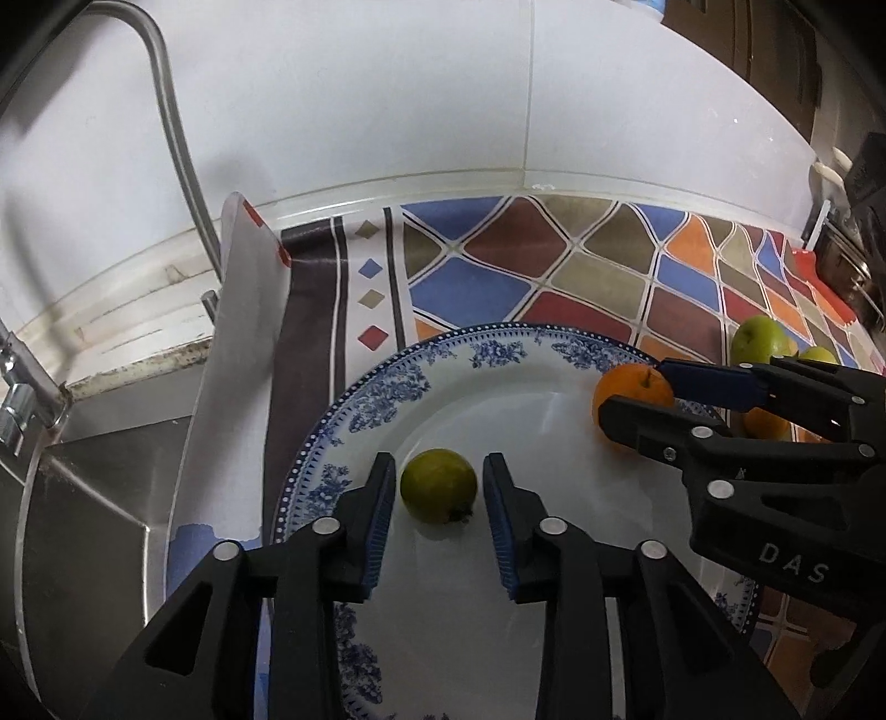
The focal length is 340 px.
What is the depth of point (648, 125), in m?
0.210
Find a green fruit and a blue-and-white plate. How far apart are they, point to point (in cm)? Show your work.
Green fruit: pixel (438, 483), depth ~ 10.6 cm
Blue-and-white plate: pixel (438, 643), depth ~ 9.1 cm
Difference in the image plane ~ 5.8 cm
Depth difference = 10.6 - 9.1 = 1.5 cm
Total distance = sqrt(difference in the image plane**2 + depth difference**2) = sqrt(5.8**2 + 1.5**2) = 6.0 cm
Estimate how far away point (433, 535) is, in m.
0.119
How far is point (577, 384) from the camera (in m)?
0.161
